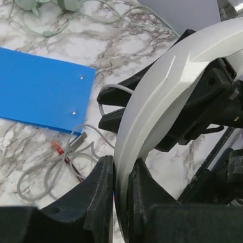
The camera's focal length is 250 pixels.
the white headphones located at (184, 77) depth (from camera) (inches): 4.0
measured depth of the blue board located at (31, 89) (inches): 21.0
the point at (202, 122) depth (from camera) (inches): 9.7
